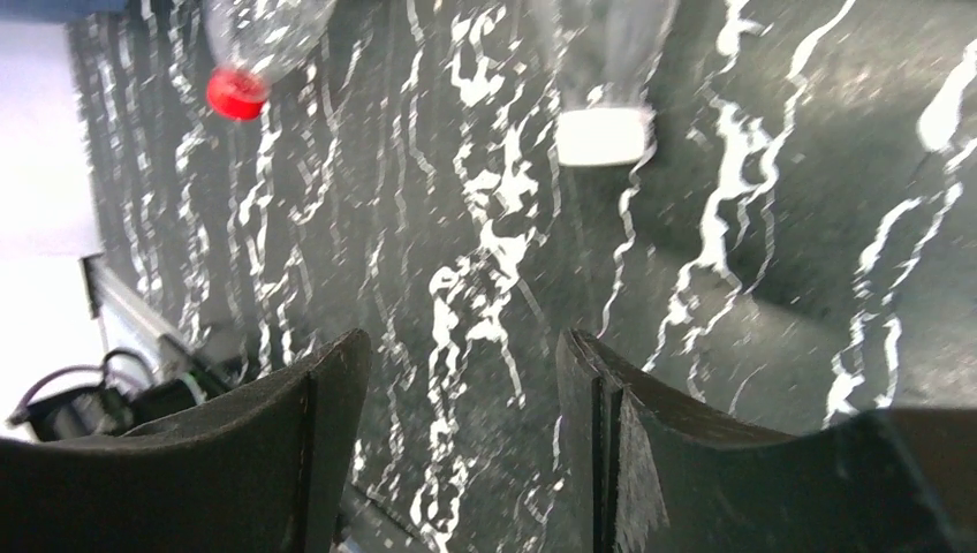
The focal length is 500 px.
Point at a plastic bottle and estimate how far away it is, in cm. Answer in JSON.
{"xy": [263, 31], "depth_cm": 26.7}
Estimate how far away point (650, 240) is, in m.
0.215
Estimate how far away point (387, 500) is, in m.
0.385
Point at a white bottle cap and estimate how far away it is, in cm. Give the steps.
Position in the image: (601, 133)
Endpoints: (555, 136), (649, 136)
Size in the image = 649 - 555 = 94 px
Actual size ≈ 3.4 cm
Depth = focal length * actual size / size in the image = 500 * 3.4 / 94 = 18.1 cm
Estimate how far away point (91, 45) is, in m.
0.514
